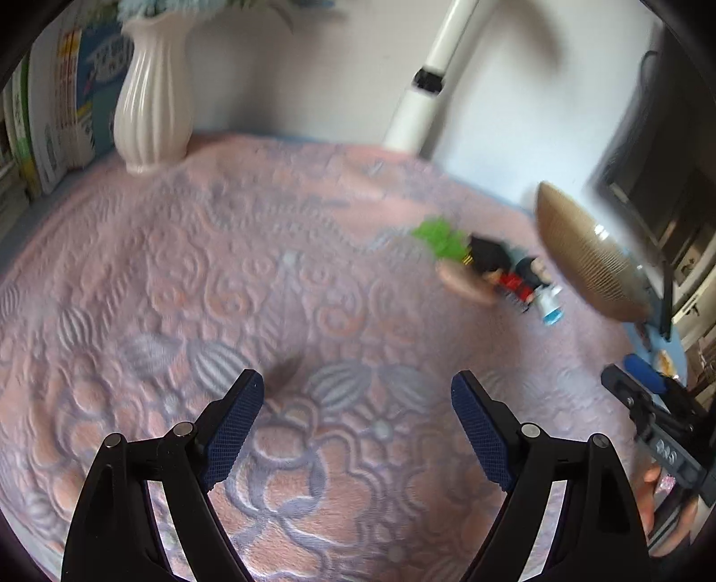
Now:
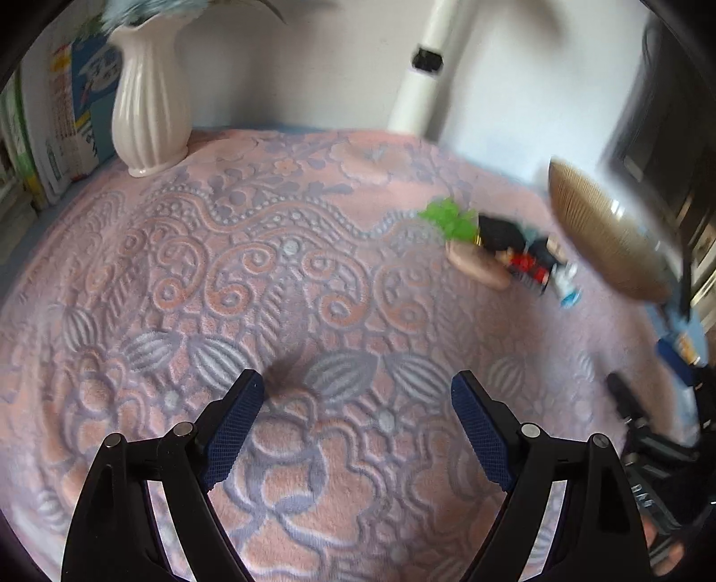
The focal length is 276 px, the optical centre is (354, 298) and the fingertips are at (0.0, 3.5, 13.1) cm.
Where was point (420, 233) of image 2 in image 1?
[412, 251]
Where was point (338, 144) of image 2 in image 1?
[336, 158]
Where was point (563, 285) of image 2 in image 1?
[546, 304]
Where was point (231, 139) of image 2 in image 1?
[230, 144]
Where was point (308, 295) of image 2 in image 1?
[307, 306]
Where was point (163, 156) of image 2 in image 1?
[163, 156]
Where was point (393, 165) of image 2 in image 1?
[388, 182]
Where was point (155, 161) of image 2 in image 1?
[155, 160]
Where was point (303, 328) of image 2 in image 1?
[302, 338]
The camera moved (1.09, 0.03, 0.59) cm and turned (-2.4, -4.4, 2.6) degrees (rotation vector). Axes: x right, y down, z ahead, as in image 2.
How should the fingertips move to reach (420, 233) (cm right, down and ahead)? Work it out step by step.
Same point in image 1: (412, 251)
Lens distortion: small
Without the rotation = (412, 251) rotated by (2.4, 4.4, -2.6) degrees = (433, 235)
Disparity in x = 433 − 420 = 13 px
Pixels from centre = 433 − 354 = 79 px
Depth = (focal length × move right − pixels from centre × move ahead) / disparity = (276 × 1.09 − 79 × 0.59) / 13 = (300.84 − 46.61) / 13 = 254.23 / 13 = 19.6 cm
Right of the camera ≈ 4.8 cm
Down from the camera ≈ -4.8 cm
Offset = (right, down, depth) − fingertips = (4.8, -4.8, 19.6) − (0.0, 3.5, 13.1) = (4.8, -8.3, 6.5) cm
Between the fingers? no
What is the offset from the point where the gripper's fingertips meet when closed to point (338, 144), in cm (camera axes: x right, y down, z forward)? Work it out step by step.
Same point in image 1: (336, 158)
Lens distortion: large, but it has little effect on this depth
Without the rotation = (336, 158) rotated by (2.4, 4.4, -2.6) degrees = (350, 144)
Disparity in x = 350 − 338 = 12 px
Pixels from centre = 350 − 354 = -4 px
Depth = (focal length × move right − pixels from centre × move ahead) / disparity = (276 × 1.09 − (-4) × 0.59) / 12 = (300.84 − (-2.36)) / 12 = 303.2 / 12 = 25.3 cm
Right of the camera ≈ -1.7 cm
Down from the camera ≈ -15.9 cm
Offset = (right, down, depth) − fingertips = (-1.7, -15.9, 25.3) − (0.0, 3.5, 13.1) = (-1.7, -19.4, 12.2) cm
Between the fingers? no
